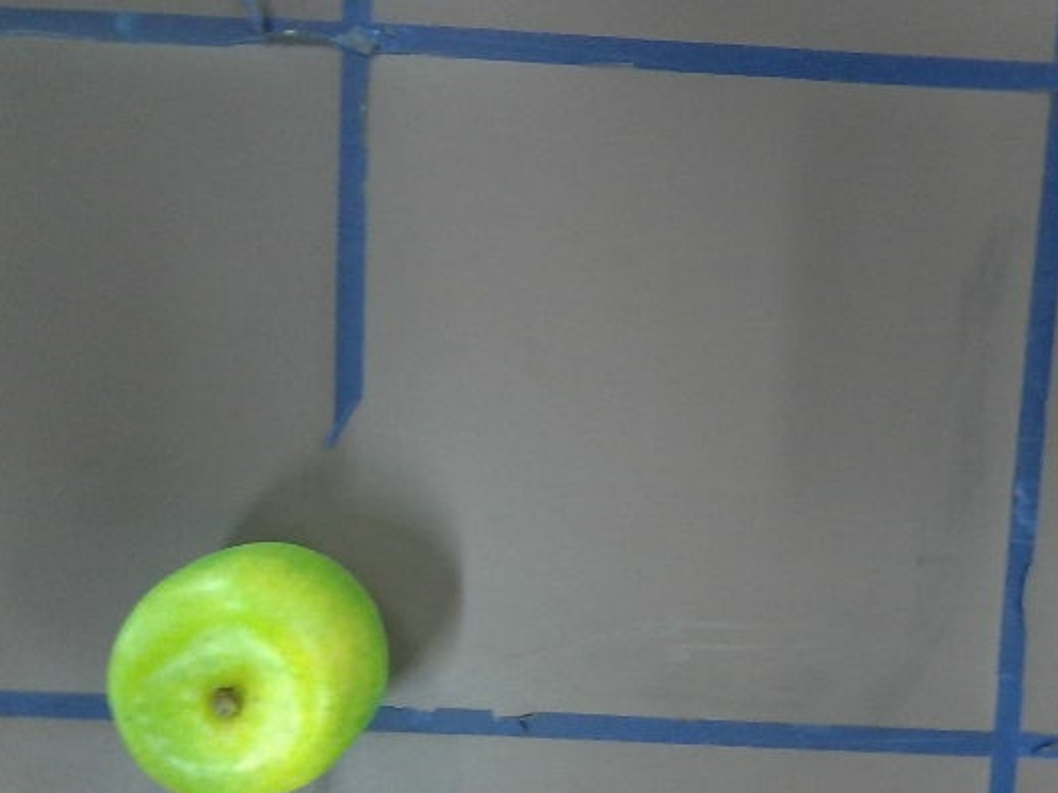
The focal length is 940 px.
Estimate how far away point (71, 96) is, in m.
0.304
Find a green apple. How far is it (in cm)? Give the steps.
Position in the image: (249, 658)
Edges: (189, 567), (310, 779)
Size in pixels = √((310 − 189)² + (779 − 567)²) = 244 px
Actual size ≈ 7.3 cm
Depth = focal length × actual size ÷ size in pixels = 940 × 7.3 ÷ 244 = 28.1 cm
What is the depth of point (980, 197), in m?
0.312
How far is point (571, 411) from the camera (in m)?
0.319
